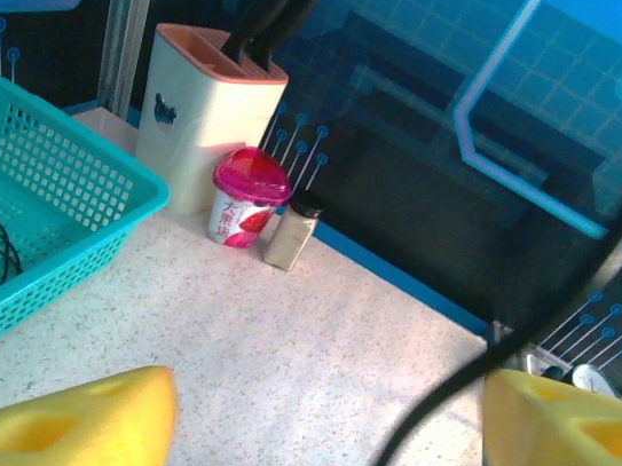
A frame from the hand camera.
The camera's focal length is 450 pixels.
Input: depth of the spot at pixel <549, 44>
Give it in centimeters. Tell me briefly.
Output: Depth: 51.7 cm.
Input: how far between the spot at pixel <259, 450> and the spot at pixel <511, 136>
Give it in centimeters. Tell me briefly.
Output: About 48.2 cm apart.
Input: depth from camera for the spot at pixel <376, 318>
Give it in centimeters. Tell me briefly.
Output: 60.1 cm from the camera.
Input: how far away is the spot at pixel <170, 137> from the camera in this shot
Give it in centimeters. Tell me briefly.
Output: Around 54.5 cm.
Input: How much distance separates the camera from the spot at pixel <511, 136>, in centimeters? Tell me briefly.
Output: The depth is 57.9 cm.
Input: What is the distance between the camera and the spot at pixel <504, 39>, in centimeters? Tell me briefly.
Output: 53.1 cm from the camera.
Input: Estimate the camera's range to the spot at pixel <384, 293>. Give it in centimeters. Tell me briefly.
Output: Roughly 64.9 cm from the viewpoint.
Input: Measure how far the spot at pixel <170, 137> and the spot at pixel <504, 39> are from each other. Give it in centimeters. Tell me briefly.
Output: Roughly 42.4 cm.
